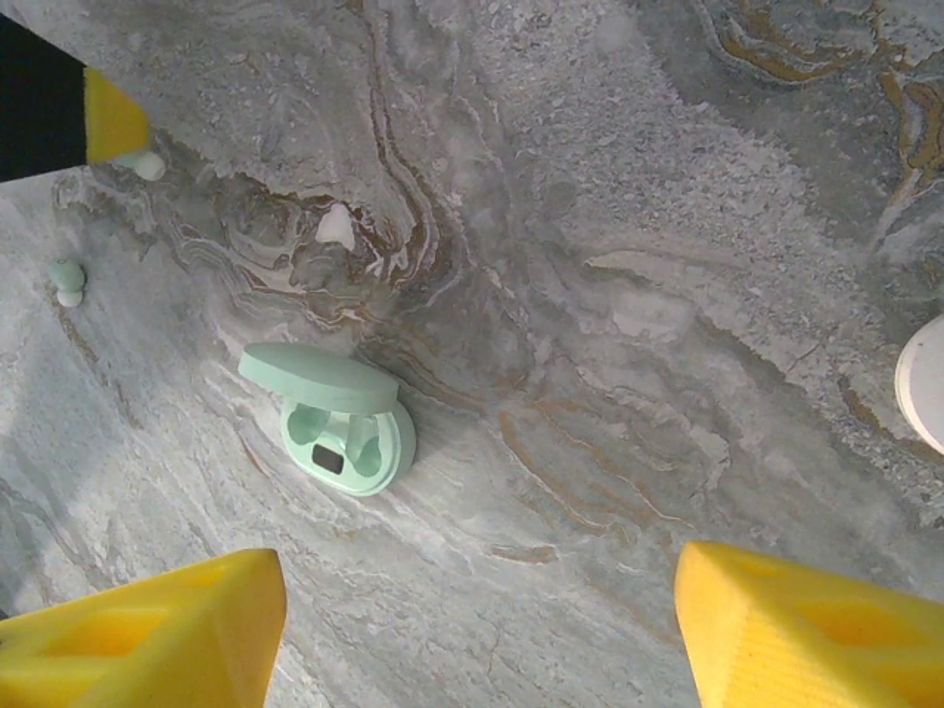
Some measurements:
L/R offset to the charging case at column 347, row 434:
48 mm to the left
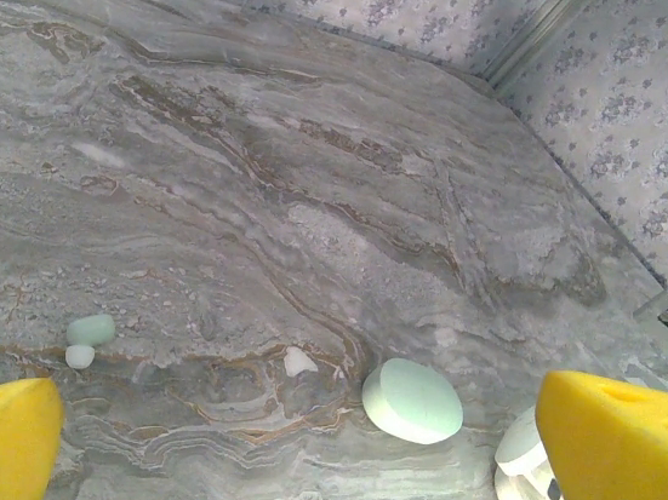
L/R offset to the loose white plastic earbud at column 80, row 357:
97 mm to the left
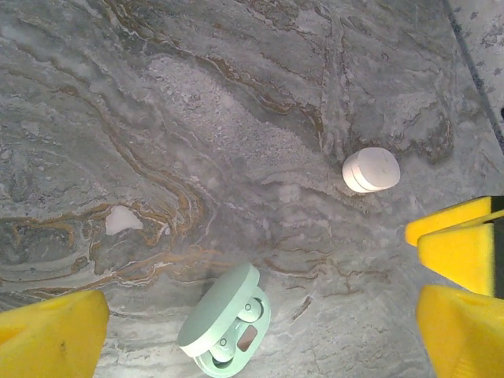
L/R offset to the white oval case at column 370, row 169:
101 mm to the right
